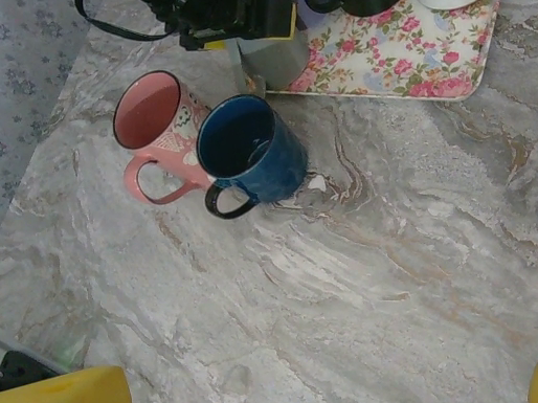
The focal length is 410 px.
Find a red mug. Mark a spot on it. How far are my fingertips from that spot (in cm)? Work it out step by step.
Where the fingertips would meet: pixel (330, 383), depth ~ 9.3 cm
Red mug: pixel (158, 118), depth ~ 45.1 cm
Ahead = object depth - fingertip depth = 45.1 - 9.3 = 35.8 cm
Right of the fingertips ~ -18.7 cm
Down from the fingertips ~ -15.7 cm
Distance = sqrt(ahead**2 + right**2 + down**2) = sqrt(35.8**2 + (-18.7)**2 + (-15.7)**2) = 43.3 cm
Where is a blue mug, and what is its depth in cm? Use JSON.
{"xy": [248, 150], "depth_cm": 46.7}
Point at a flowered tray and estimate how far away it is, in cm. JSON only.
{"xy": [411, 50], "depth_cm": 43.9}
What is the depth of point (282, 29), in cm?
41.0
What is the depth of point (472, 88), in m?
0.397
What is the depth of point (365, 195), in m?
0.417
